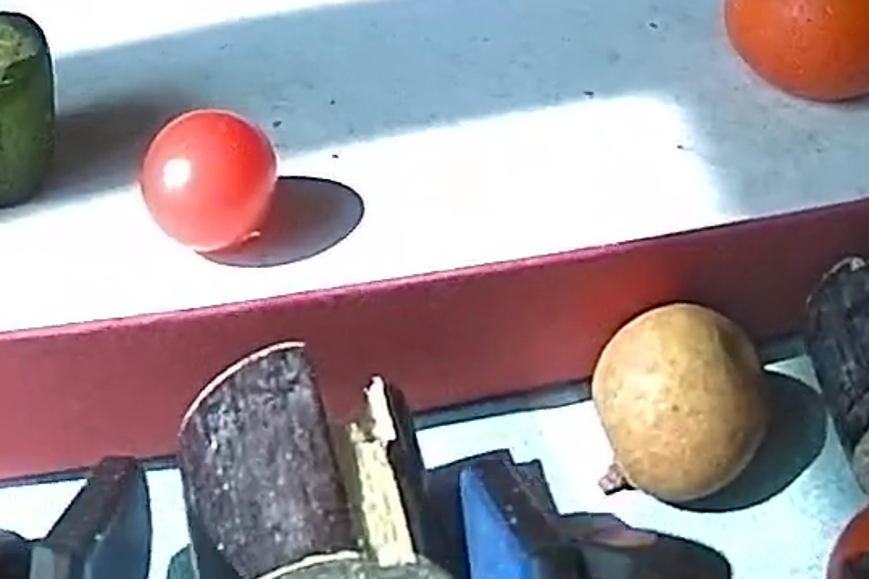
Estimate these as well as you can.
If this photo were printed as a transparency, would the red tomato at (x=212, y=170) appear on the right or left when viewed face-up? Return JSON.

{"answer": "left"}

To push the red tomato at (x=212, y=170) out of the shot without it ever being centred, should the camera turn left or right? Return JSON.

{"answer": "right"}

